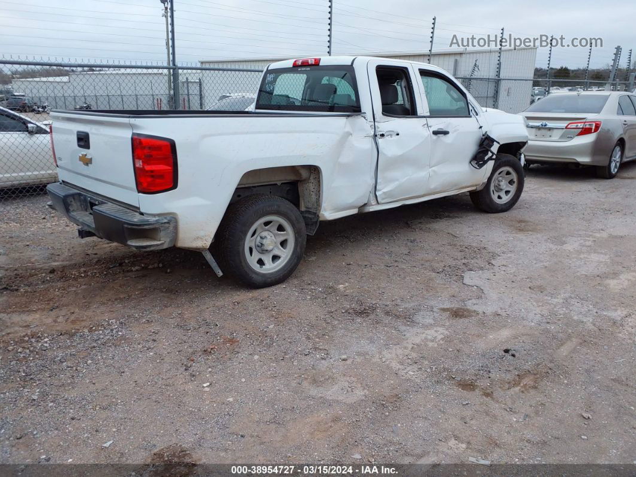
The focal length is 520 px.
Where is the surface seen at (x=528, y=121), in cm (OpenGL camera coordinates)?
(406, 225, -1009)

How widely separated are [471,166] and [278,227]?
2951 millimetres

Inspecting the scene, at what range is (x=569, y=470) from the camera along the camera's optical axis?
2578mm

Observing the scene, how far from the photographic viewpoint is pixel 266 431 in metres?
2.80

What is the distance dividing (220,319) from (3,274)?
7.69 feet

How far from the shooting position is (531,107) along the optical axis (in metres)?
10.6

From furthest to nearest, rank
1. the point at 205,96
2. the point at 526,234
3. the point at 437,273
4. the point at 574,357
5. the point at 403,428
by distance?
1. the point at 205,96
2. the point at 526,234
3. the point at 437,273
4. the point at 574,357
5. the point at 403,428

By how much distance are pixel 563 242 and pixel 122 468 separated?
5345 mm

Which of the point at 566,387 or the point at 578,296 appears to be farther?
the point at 578,296

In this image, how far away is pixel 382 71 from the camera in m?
5.39

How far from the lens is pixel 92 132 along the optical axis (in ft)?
13.5

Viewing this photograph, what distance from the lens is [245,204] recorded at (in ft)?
14.3

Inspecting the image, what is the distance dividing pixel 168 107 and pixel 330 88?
5360 millimetres

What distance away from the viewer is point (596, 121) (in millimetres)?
9461

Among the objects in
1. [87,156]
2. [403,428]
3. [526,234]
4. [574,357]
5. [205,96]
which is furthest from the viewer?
[205,96]

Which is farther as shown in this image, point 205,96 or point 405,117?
point 205,96

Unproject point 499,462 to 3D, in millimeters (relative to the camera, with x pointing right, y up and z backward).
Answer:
(905, -1116, -2615)

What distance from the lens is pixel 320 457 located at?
2619 mm

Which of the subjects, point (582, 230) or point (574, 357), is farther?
point (582, 230)

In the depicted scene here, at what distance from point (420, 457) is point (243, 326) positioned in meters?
1.75

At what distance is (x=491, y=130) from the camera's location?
21.7 feet

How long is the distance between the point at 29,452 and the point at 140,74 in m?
8.73

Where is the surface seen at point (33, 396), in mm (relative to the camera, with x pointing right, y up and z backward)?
(-1657, -924, -3059)
